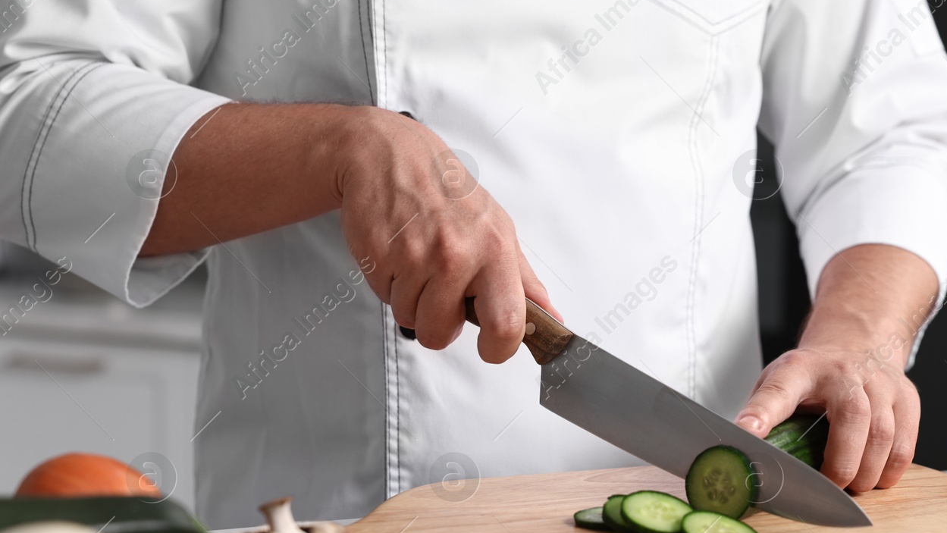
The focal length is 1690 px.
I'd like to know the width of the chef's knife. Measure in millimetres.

44 millimeters

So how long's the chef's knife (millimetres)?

303 millimeters

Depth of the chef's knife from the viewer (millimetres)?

1012 millimeters

